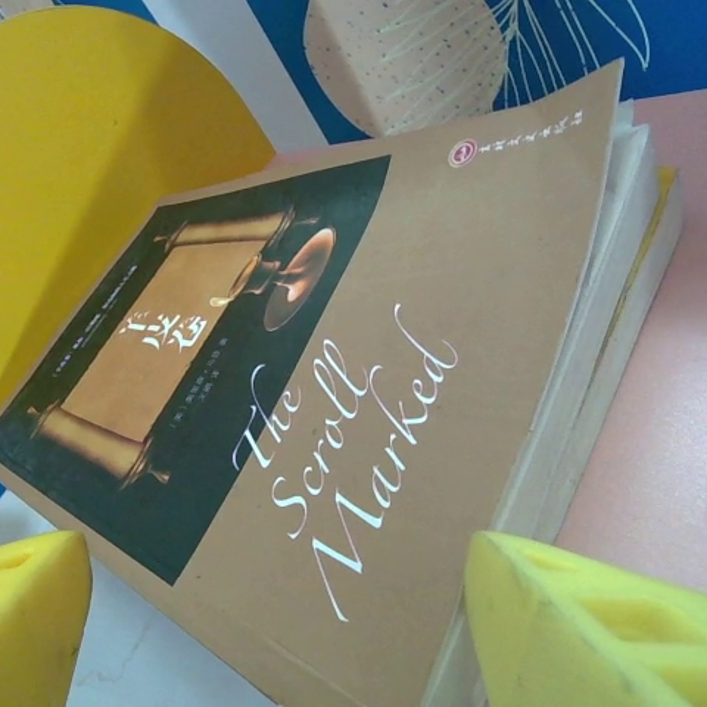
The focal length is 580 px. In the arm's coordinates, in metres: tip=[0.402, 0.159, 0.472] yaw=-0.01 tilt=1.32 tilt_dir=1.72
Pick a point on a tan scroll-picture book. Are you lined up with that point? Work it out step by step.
Tan scroll-picture book: at (363, 398)
Spot straight below the gripper: (343, 613)
Offset right in the picture ≈ 0.011 m
Offset up in the picture ≈ 0.047 m
Picture right, in the arm's axes = (cos(yaw), sin(yaw)) = (cos(-0.01), sin(-0.01)) = (1.000, -0.010)
Picture up, in the arm's axes = (-sin(yaw), cos(yaw)) = (0.010, 1.000)
Move = offset right · picture right + offset up · picture up = 0.011 · (1.000, -0.010) + 0.047 · (0.010, 1.000) = (0.011, 0.047) m
Target = tip + move = (0.402, 0.159) + (0.011, 0.047) = (0.413, 0.206) m
Distance to move = √(0.011² + 0.047²) = 0.048 m
Lined up (within 0.02 m)? 0.048 ≥ 0.02, so no
